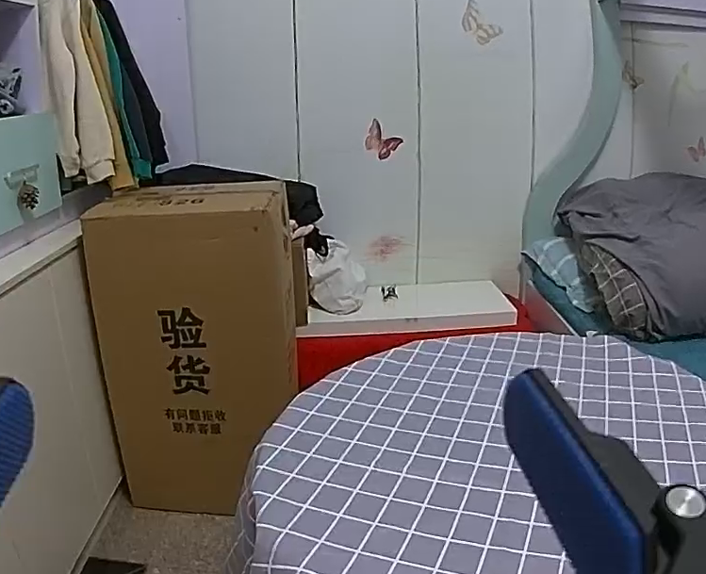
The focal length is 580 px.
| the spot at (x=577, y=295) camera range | 1.67 metres. |
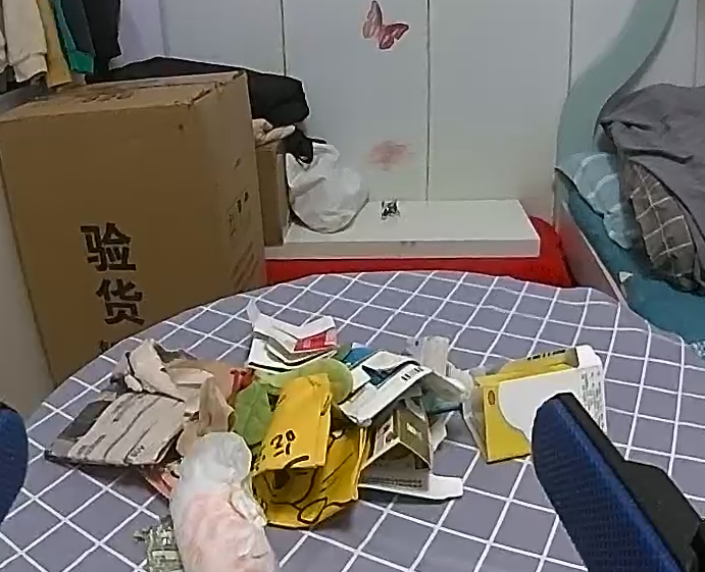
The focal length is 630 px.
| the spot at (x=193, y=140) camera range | 1.03 metres. |
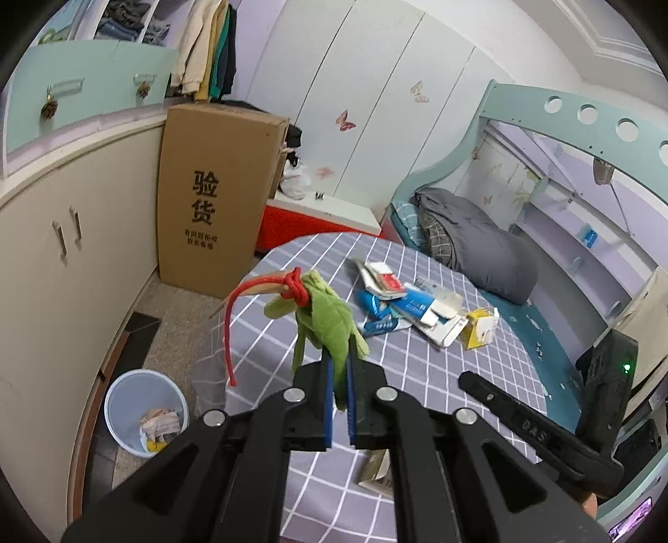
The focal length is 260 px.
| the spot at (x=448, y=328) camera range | 0.34 metres. |
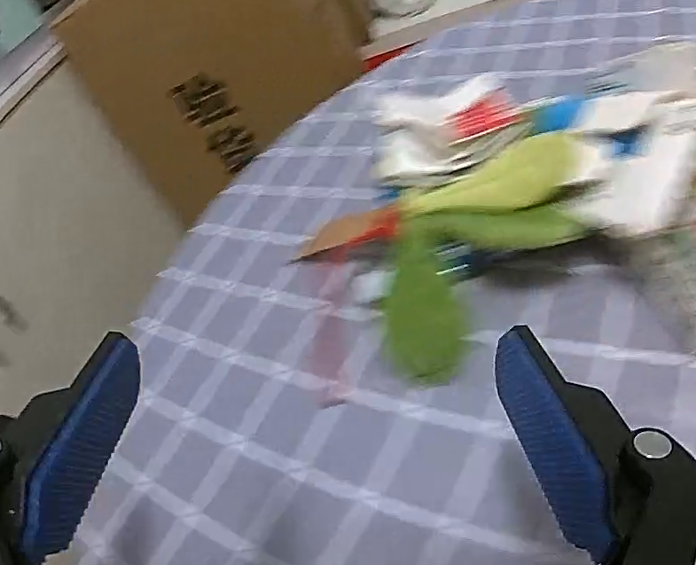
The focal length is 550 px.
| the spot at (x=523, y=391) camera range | 0.10 metres. |
